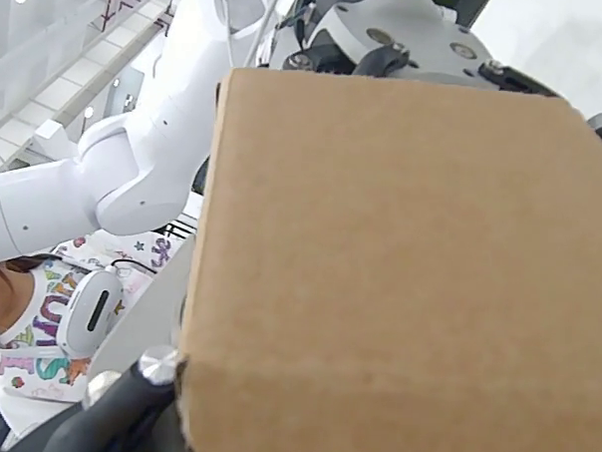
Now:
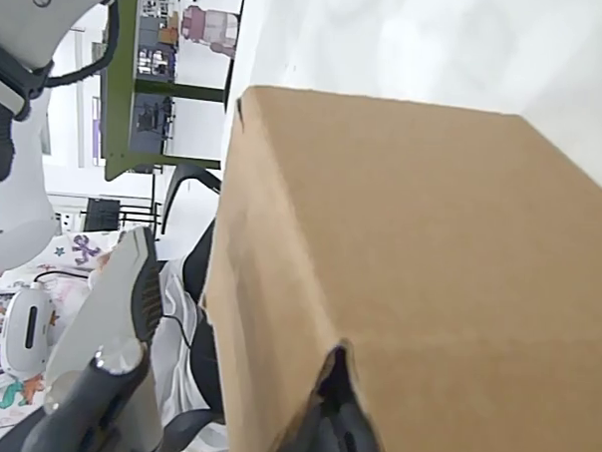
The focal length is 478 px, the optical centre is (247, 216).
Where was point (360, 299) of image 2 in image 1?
moved
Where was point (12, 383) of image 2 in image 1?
[60, 358]
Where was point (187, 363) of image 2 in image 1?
hidden
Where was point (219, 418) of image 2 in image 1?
out of view
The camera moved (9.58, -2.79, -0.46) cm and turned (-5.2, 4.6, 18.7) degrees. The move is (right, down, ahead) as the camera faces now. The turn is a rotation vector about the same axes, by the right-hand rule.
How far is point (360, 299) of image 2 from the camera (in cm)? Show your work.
Match in image 1: it moved, so can't triangulate
Depth ≈ 7.1 cm
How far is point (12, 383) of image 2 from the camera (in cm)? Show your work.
Match in image 1: (60, 358)
Lens distortion: too large to triangulate
Depth ≈ 77.5 cm
